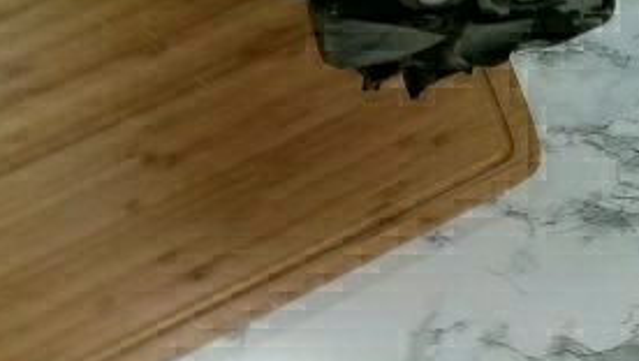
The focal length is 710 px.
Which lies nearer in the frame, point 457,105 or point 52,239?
point 52,239

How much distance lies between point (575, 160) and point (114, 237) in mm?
277

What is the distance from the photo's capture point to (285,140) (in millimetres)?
411

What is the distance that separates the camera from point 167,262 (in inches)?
15.34

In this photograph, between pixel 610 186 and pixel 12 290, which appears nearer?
pixel 12 290

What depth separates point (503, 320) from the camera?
421 millimetres

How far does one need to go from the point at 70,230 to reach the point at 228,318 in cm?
10.0

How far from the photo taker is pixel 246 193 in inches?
15.84

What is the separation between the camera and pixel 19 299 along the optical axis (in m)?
0.378

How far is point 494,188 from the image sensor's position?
42.2cm

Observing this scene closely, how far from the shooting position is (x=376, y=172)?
0.413m

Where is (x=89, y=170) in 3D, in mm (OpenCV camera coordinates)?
(-130, -6, 396)

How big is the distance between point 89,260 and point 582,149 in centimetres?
29.9

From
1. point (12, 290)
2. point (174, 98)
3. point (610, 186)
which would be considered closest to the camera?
point (12, 290)

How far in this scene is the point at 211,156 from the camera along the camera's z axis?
0.405m

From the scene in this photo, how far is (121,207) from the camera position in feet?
1.291

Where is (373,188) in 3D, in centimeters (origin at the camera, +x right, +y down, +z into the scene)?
(3.1, 0.5, 41.1)

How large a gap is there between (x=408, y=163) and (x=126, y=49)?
17.7 centimetres

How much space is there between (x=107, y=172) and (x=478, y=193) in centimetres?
21.3

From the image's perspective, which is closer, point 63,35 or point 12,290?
point 12,290

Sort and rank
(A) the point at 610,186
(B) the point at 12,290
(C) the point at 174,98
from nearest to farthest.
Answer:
1. (B) the point at 12,290
2. (C) the point at 174,98
3. (A) the point at 610,186

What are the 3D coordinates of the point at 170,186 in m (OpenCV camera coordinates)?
(-0.084, 0.003, 0.399)

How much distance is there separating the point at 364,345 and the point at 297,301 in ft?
0.150
